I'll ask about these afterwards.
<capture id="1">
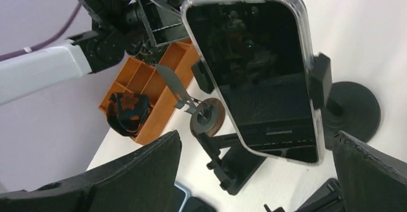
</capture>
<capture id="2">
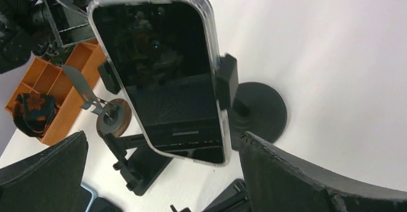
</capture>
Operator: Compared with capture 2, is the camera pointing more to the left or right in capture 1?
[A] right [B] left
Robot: [B]
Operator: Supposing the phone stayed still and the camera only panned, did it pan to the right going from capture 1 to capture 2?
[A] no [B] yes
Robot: [B]
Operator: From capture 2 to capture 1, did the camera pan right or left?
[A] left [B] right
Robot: [A]
